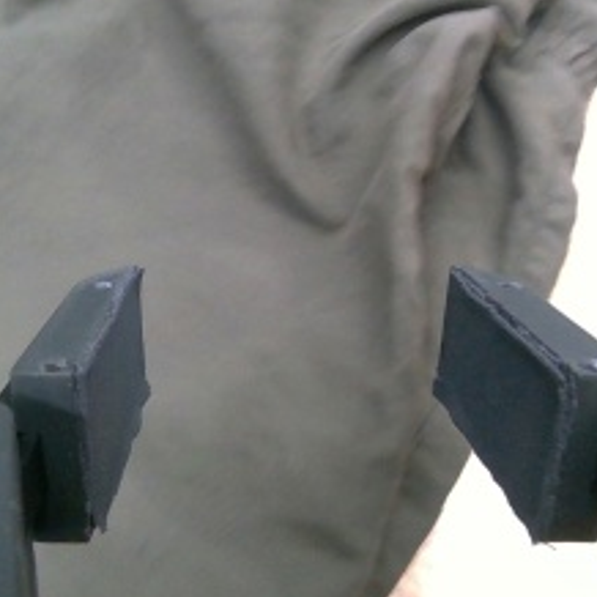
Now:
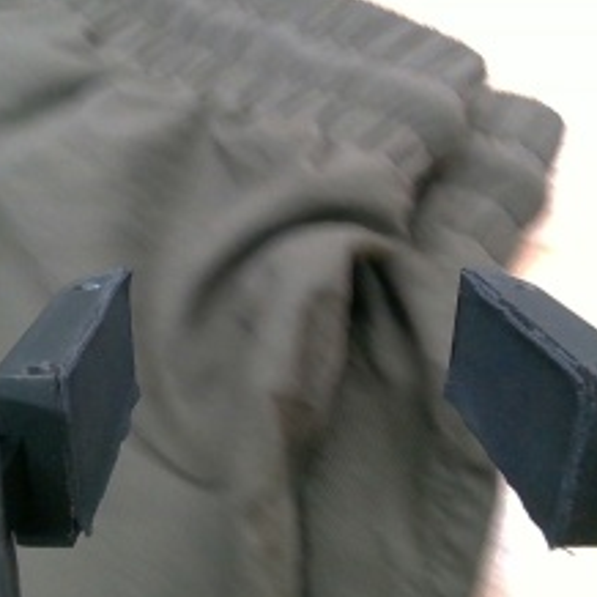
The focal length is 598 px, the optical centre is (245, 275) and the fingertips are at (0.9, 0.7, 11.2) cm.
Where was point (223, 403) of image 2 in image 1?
[352, 160]
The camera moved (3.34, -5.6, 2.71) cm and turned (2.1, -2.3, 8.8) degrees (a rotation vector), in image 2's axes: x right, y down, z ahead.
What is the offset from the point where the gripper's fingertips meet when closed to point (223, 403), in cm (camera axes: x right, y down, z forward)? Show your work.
In image 1: (352, 160)
Lens distortion: small
Corrected for the turn = (352, 160) rotated by (-2.1, 2.3, -8.8) degrees = (359, 165)
Shift in y = 165 - 403 = -238 px
Pixels from centre = 165 - 275 = -110 px
Depth = (focal length * move down - pixels from centre * move ahead) / shift = (598 * (-5.6) - (-110) * 2.71) / (-238) = (-3348.8 - (-298.1)) / (-238) = -3050.7 / (-238) = 12.8 cm
Right of the camera = (x - centre x) * depth / focal length = (223 - 245) * 12.8 / 598 = -0.5 cm
Down from the camera = (y - centre y) * depth / focal length = (403 - 275) * 12.8 / 598 = 2.7 cm
Offset = (right, down, depth) - fingertips = (-0.5, 2.7, 12.8) - (0.9, 0.7, 11.2) = (-1.4, 2.0, 1.6) cm
Between the fingers? no
